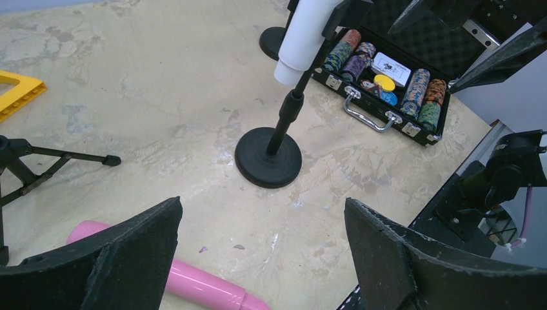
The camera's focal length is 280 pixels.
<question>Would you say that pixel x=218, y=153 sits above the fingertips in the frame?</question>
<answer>yes</answer>
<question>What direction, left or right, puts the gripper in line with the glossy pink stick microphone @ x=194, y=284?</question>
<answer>left</answer>
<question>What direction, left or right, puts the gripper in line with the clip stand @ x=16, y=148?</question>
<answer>left</answer>
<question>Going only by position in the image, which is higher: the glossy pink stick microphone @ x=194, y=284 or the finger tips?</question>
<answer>the finger tips</answer>
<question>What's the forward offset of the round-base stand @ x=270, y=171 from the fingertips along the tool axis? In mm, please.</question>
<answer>190</answer>
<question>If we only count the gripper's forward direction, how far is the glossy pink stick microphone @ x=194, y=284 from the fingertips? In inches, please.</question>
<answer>0.7</answer>
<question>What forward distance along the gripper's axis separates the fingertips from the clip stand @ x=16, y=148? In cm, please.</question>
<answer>11.2</answer>
